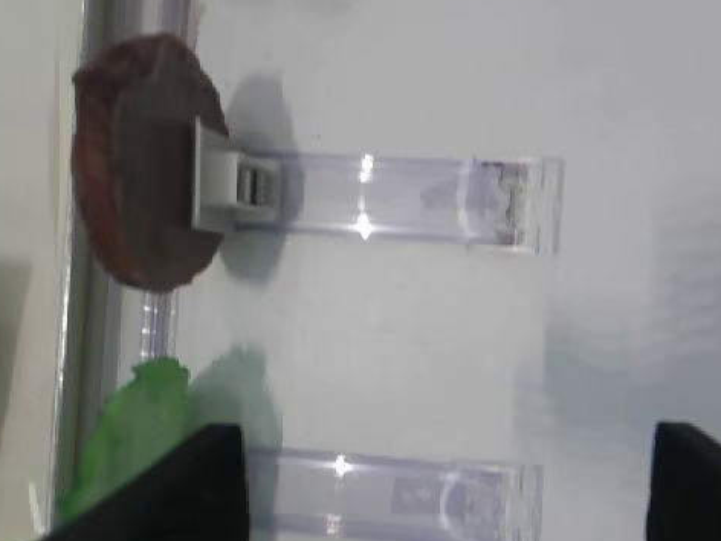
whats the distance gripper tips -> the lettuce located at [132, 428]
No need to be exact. 17 cm
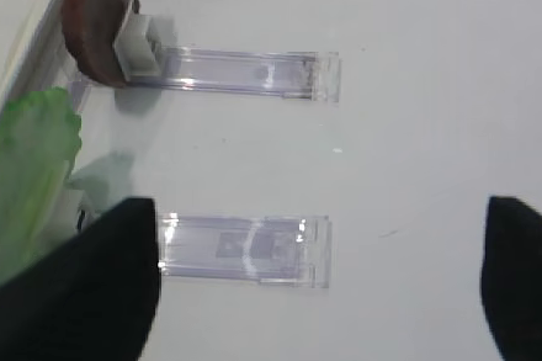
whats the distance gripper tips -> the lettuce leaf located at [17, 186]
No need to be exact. 20 cm
